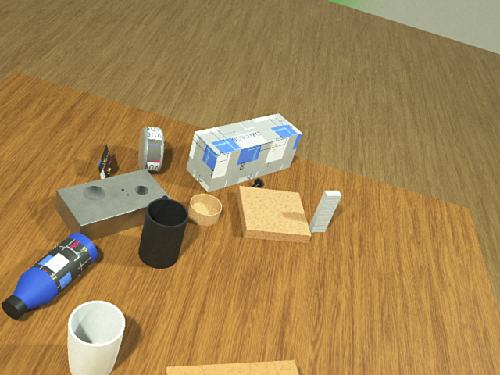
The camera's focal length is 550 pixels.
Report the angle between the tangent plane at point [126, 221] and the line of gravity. 0°
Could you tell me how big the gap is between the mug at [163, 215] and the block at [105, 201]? 0.9 cm
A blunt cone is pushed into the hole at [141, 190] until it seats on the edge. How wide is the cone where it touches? 2.4 cm
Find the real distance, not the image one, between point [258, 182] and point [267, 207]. 8.4 cm
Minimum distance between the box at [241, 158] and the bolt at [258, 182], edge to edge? 1.3 cm
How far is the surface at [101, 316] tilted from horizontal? 88°
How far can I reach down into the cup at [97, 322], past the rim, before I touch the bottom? 7.9 cm
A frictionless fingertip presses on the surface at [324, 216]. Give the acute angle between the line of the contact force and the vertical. 90°
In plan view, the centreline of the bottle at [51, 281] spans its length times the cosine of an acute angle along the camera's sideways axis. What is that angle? 65°
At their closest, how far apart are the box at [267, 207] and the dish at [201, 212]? 4.1 cm
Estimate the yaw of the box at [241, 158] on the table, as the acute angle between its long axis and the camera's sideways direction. 39°
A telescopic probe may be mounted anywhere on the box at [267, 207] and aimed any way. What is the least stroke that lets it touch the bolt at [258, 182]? 0.6 cm
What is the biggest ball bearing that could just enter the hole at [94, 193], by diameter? 3.7 cm
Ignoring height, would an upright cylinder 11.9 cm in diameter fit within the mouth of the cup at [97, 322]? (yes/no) no
